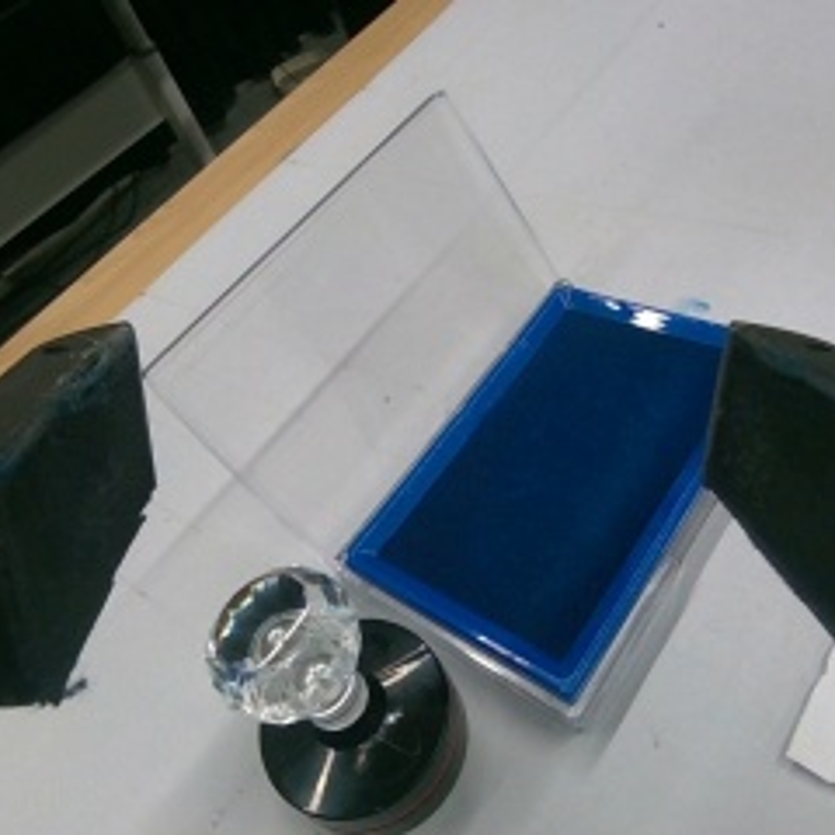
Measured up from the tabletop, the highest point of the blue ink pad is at 1.6cm.
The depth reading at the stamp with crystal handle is 18.6cm.
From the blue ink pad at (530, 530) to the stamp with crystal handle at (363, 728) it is 7.4cm.
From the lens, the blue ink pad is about 22.2cm away.
